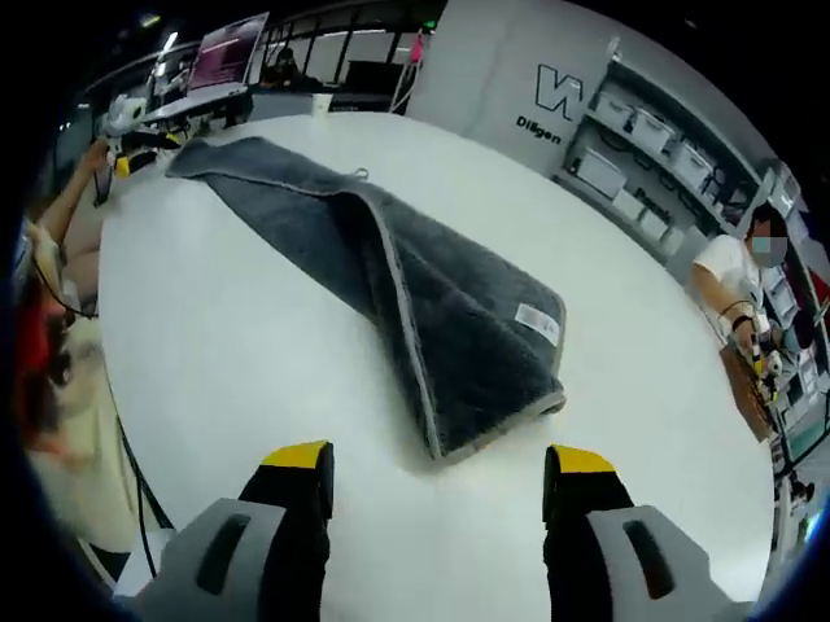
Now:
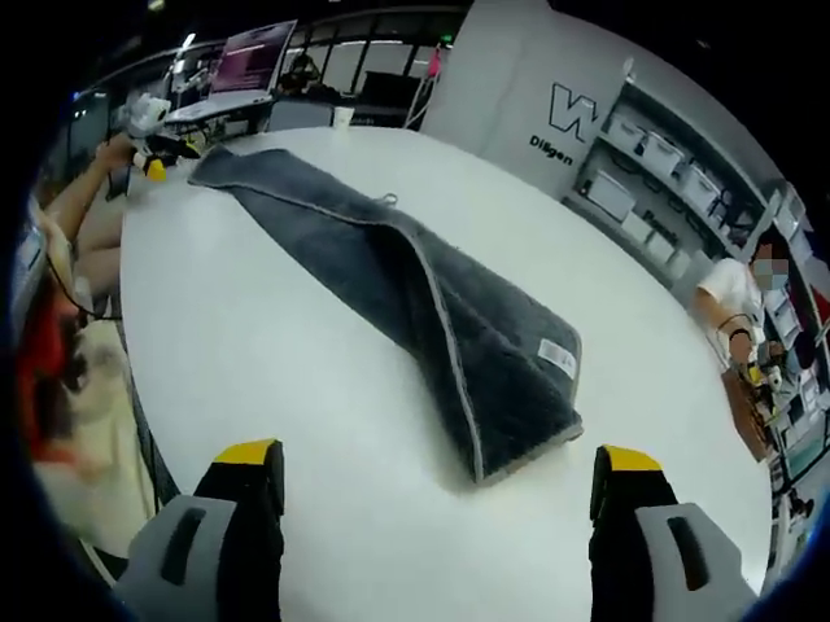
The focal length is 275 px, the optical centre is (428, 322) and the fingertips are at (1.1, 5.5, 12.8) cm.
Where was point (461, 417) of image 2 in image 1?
[413, 381]
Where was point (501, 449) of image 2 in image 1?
[466, 421]
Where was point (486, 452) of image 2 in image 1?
[446, 424]
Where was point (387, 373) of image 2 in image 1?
[348, 345]
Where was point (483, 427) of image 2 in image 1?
[440, 393]
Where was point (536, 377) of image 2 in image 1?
[506, 339]
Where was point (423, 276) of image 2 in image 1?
[378, 235]
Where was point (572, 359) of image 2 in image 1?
[555, 325]
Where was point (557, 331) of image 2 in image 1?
[537, 296]
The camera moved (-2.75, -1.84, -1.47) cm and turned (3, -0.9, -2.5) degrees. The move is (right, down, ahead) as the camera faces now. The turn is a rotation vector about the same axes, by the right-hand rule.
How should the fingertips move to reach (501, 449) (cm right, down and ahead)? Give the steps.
In image 1: (466, 421)
Lens distortion: too large to triangulate
Depth by eye ≈ 17.5 cm
Right of the camera ≈ 5.1 cm
Down from the camera ≈ 9.0 cm
Offset = (right, down, depth) - fingertips = (5.1, 9.0, 17.5) - (1.1, 5.5, 12.8) = (4.0, 3.5, 4.7) cm
Would the fingertips close on that exact spot? no
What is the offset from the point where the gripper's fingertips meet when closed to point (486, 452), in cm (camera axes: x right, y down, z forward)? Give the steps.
In image 1: (446, 424)
Lens distortion: too large to triangulate
Depth by eye ≈ 17.4 cm
Right of the camera ≈ 4.1 cm
Down from the camera ≈ 9.2 cm
Offset = (right, down, depth) - fingertips = (4.1, 9.2, 17.4) - (1.1, 5.5, 12.8) = (3.0, 3.7, 4.6) cm
Would the fingertips close on that exact spot? no
